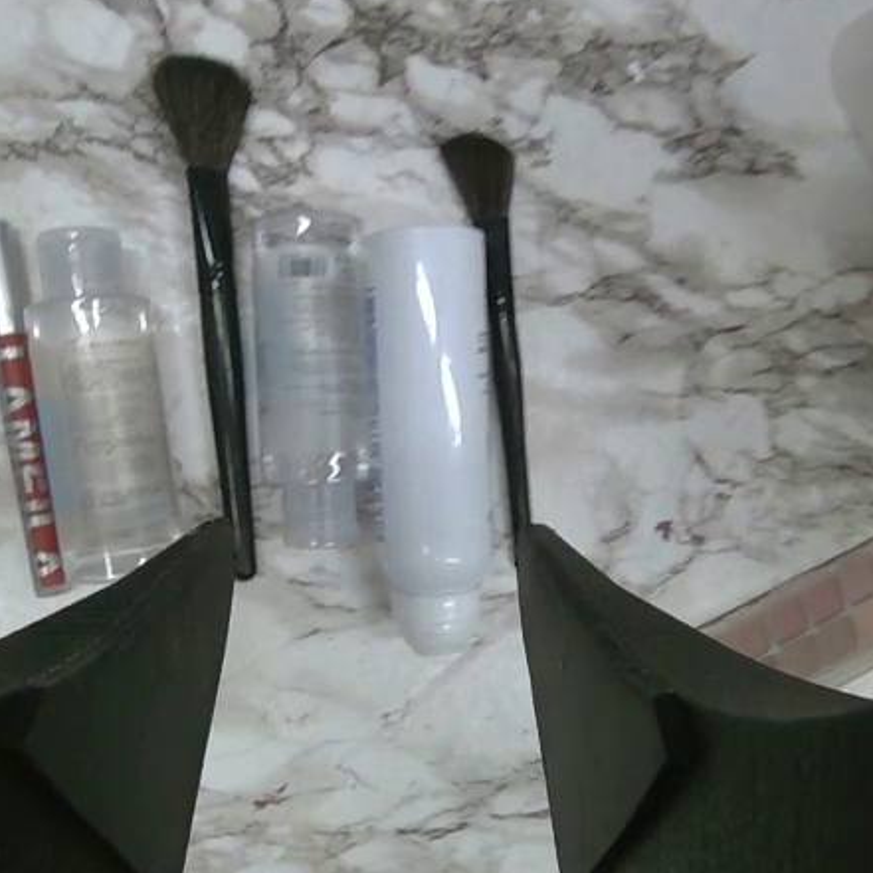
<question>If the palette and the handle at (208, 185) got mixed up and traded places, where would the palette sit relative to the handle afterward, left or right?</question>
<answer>left</answer>
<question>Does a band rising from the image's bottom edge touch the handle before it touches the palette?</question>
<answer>no</answer>
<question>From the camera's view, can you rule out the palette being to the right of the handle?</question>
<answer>no</answer>
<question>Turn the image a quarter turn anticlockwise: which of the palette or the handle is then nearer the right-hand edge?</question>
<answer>the palette</answer>
